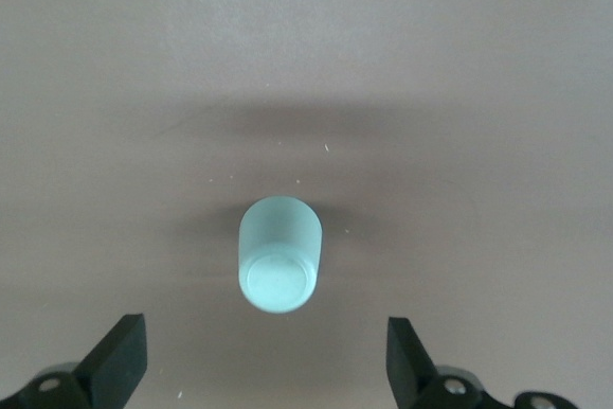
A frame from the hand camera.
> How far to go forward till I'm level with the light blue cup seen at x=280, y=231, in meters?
About 0.150 m along the axis.
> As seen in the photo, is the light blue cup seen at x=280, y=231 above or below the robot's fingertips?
The light blue cup seen at x=280, y=231 appears above the robot's fingertips in the photo.
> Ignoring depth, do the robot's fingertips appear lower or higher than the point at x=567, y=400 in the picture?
In the picture, the robot's fingertips appear higher than the point at x=567, y=400.
